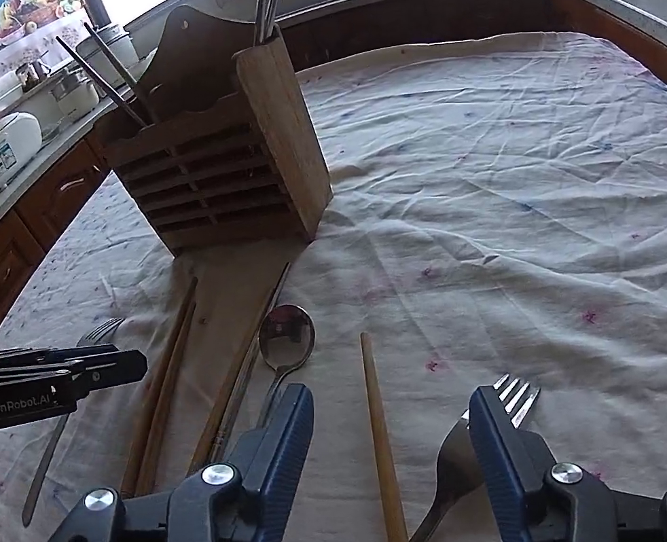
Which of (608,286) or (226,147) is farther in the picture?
(226,147)

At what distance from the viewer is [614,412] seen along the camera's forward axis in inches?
5.43

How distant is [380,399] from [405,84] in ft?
1.305

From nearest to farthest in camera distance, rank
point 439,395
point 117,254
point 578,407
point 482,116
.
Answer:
point 578,407, point 439,395, point 482,116, point 117,254

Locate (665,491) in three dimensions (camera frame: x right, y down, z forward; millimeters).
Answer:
(123, 85, 105)

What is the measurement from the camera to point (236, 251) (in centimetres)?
31.7

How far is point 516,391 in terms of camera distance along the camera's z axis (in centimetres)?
16.4

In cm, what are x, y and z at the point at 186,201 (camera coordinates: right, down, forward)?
(-11.3, -5.3, 30.2)

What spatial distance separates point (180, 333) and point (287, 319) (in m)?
0.094

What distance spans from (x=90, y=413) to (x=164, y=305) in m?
0.100

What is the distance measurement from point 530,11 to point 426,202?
108.1cm

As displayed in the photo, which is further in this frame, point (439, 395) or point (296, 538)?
point (439, 395)

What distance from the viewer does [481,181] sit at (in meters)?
0.278

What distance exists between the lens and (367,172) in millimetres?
338

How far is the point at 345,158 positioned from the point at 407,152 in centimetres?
5.7

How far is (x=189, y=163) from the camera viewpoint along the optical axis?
0.900ft

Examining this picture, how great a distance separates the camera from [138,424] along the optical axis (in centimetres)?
22.5

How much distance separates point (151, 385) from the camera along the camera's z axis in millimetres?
243

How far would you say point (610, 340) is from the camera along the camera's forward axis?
0.526 feet

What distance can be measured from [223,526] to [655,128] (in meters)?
0.378

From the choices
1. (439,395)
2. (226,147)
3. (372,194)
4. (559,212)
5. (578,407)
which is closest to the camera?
(578,407)

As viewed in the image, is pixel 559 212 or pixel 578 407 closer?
pixel 578 407

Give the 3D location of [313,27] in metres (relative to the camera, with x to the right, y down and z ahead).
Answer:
(-0.084, -0.754, 1.144)
